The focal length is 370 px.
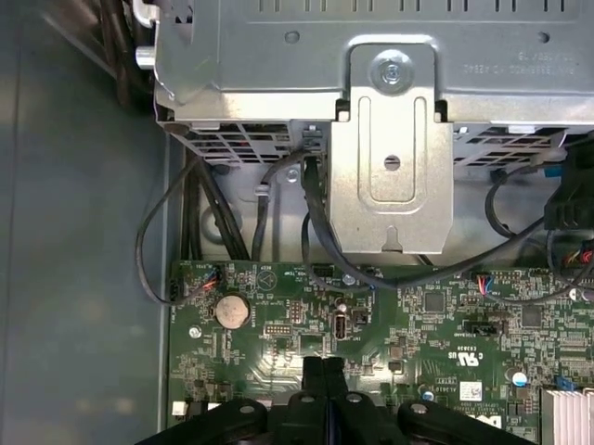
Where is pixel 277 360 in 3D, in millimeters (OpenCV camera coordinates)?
(-11, 82, 225)

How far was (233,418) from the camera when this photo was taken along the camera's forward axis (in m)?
0.099

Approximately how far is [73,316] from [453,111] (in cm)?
16.7

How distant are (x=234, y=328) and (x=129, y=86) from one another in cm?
14.2

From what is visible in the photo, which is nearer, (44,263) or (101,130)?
(44,263)

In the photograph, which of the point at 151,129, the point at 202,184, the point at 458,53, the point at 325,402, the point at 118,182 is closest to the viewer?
the point at 325,402

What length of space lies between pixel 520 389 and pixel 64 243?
0.814 ft

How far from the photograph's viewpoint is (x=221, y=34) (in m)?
0.149

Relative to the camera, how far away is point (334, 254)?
0.163 m

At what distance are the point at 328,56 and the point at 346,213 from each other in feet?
0.211

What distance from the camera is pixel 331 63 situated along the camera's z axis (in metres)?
0.148

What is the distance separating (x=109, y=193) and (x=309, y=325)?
13.4 cm

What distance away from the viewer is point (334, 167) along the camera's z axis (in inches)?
5.74

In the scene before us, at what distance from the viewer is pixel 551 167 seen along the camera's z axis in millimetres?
207

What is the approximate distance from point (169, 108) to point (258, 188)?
9.5cm

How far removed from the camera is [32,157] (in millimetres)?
116

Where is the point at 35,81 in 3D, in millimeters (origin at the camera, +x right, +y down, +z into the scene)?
(-84, -47, 118)

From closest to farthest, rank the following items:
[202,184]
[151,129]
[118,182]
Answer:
1. [118,182]
2. [151,129]
3. [202,184]

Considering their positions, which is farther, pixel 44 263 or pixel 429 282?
pixel 429 282

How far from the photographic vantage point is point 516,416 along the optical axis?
21.7cm

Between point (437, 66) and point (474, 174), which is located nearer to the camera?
point (437, 66)

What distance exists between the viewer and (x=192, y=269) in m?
0.229

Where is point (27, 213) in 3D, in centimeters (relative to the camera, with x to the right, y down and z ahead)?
(-8.3, -0.4, 11.4)
